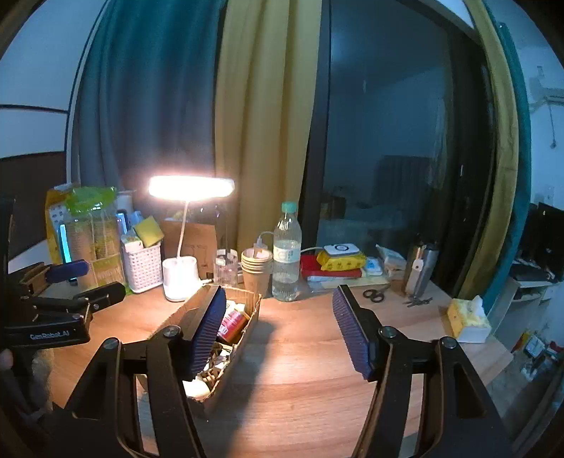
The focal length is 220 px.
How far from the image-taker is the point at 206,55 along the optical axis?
1.322 ft

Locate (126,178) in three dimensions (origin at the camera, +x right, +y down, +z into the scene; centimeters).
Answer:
(-50.1, -16.6, 56.4)

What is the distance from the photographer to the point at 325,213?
785mm

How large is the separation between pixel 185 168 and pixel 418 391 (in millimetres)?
750

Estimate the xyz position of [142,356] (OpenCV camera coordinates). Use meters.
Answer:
(-0.050, 0.046, 0.057)

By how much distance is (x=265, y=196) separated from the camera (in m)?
0.621

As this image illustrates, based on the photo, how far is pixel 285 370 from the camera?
311 millimetres

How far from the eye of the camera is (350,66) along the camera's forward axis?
632 mm

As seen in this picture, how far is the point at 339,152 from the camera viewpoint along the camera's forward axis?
723 millimetres

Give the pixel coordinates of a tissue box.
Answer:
(466, 318)

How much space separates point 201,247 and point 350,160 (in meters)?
0.582

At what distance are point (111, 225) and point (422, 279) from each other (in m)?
0.769

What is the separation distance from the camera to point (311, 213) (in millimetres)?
752

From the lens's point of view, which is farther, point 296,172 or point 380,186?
point 380,186

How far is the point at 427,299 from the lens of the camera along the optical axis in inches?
19.59

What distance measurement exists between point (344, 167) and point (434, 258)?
1.452ft

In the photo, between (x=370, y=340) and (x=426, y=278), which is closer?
(x=370, y=340)

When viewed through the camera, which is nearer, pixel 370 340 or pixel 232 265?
pixel 370 340
